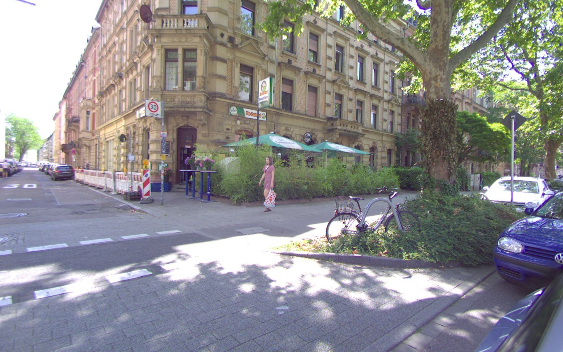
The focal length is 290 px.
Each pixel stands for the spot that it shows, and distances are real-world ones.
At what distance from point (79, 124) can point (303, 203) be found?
3560 cm

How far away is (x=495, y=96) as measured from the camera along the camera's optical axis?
4518 centimetres

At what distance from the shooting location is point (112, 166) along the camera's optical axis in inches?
1046

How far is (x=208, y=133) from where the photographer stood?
16.0 m

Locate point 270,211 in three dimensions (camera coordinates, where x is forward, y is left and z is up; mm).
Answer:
(9613, 254, -1216)

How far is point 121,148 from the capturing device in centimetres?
2278

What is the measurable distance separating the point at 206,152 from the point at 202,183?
1.33 meters

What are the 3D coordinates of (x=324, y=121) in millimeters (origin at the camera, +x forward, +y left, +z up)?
(22063, -3522, 3695)

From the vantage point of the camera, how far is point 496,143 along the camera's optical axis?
28234mm

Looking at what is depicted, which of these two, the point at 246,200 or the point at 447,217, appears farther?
the point at 246,200

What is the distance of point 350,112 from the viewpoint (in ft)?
79.4

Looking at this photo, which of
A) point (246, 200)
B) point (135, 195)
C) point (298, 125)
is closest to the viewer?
point (246, 200)

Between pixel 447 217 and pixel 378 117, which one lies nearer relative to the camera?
pixel 447 217

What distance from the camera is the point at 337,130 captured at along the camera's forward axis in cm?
2128

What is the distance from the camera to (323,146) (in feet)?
52.7

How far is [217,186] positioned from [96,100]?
2771 centimetres

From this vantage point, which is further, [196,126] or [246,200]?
[196,126]

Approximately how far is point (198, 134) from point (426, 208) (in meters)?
12.9

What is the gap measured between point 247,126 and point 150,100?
7628 millimetres

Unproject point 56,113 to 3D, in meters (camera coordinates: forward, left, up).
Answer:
(78.11, 59.42, 15.18)

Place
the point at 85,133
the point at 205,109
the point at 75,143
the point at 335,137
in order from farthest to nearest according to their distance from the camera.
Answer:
the point at 75,143 > the point at 85,133 > the point at 335,137 > the point at 205,109

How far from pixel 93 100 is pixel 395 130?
33.7 meters

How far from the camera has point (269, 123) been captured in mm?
18529
